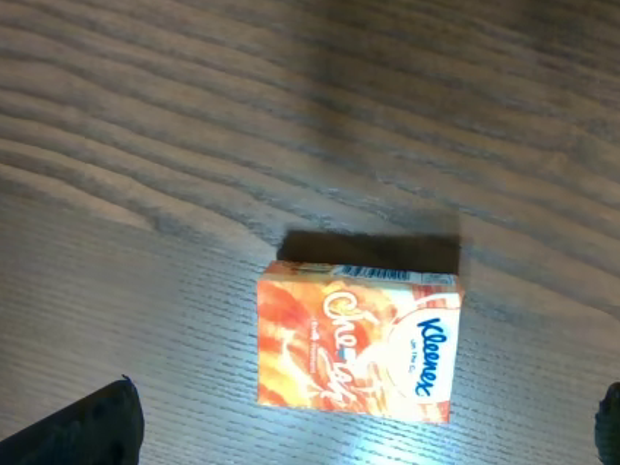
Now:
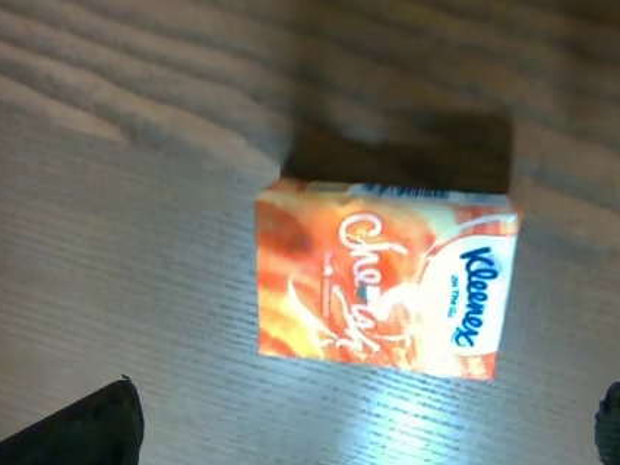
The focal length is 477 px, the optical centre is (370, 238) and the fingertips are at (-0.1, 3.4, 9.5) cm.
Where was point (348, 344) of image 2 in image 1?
[331, 395]
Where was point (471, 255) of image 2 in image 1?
[425, 324]
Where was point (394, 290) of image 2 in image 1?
[367, 351]
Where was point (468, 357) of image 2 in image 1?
[426, 405]
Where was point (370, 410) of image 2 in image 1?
[350, 453]
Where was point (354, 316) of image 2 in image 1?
[335, 372]
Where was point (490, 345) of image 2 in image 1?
[443, 395]
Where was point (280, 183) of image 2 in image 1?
[276, 264]
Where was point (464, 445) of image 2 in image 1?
out of view
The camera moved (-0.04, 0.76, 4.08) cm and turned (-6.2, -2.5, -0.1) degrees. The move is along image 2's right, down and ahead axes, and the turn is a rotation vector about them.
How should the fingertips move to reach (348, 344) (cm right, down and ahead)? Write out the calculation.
Match in image 1: (331, 395)
Lens distortion: small
Corrected for the turn = (331, 395) rotated by (6.2, 2.5, 0.1) degrees = (353, 339)
Parallax in x = 353 - 348 = 5 px, too small to triangulate
Depth ≈ 14.2 cm
Right of the camera = (x - centre x) × depth / focal length = (348 - 370) × 14.2 / 477 = -0.7 cm
Down from the camera = (y - centre y) × depth / focal length = (344 - 238) × 14.2 / 477 = 3.2 cm
From the fingertips = (right, down, depth) - fingertips = (-0.7, 3.2, 14.2) - (-0.1, 3.4, 9.5) = (-0.6, -0.2, 4.7) cm
Would closing now pinch that exact spot? no
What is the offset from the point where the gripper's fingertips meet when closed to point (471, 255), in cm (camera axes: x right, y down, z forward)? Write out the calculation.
Match in image 1: (425, 324)
Lens distortion: small
Corrected for the turn = (425, 324) rotated by (6.2, 2.5, 0.1) degrees = (445, 272)
Parallax in x = 445 - 471 = -26 px
Pixels from centre = 445 - 370 = 75 px
Depth = (focal length × move right - pixels from centre × move ahead) / parallax = (477 × (-0.04) - 75 × 4.08) / (-26) = (-19.08 - 306) / (-26) = -325.08 / (-26) = 12.5 cm
Right of the camera = (x - centre x) × depth / focal length = (471 - 370) × 12.5 / 477 = 2.6 cm
Down from the camera = (y - centre y) × depth / focal length = (255 - 238) × 12.5 / 477 = 0.4 cm
From the fingertips = (right, down, depth) - fingertips = (2.6, 0.4, 12.5) - (-0.1, 3.4, 9.5) = (2.7, -3.0, 3.0) cm
Would closing now pinch that exact spot? no
